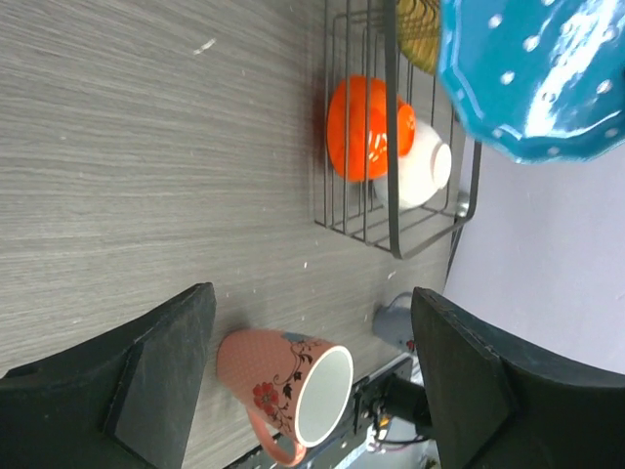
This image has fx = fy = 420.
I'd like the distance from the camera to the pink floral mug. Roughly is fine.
Maybe 32 cm.
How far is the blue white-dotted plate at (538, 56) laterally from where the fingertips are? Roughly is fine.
For the blue white-dotted plate: 16 cm right.
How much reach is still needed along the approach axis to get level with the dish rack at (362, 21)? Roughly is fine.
That'd be 42 cm.
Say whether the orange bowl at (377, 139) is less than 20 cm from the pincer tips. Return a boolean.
false
